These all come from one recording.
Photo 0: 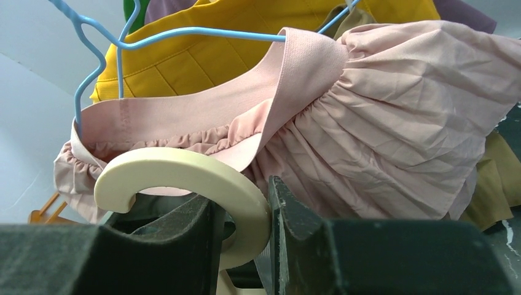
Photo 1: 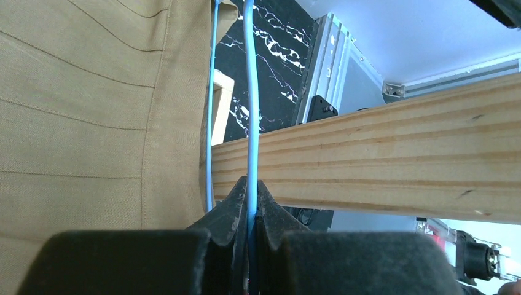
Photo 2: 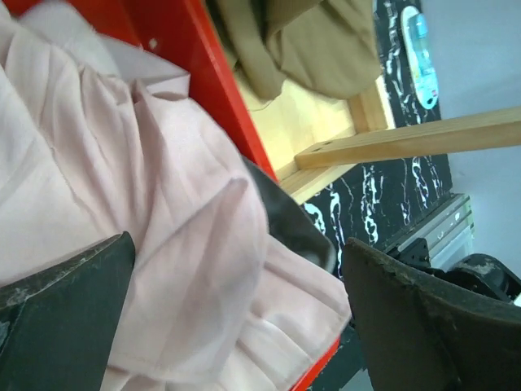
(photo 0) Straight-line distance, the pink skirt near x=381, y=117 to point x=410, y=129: 2 cm.
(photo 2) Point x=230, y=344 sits 17 cm from the camera.
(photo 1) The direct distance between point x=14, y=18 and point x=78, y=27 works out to 4 cm.
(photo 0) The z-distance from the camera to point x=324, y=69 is 17 cm.
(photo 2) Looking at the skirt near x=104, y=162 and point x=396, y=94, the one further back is point x=396, y=94.
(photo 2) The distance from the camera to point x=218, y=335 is 16 cm.
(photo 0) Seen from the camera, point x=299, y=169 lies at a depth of 22 cm.
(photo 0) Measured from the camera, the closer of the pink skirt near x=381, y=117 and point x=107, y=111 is the pink skirt near x=381, y=117.
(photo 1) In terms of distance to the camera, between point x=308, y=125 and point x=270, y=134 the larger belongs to point x=270, y=134.
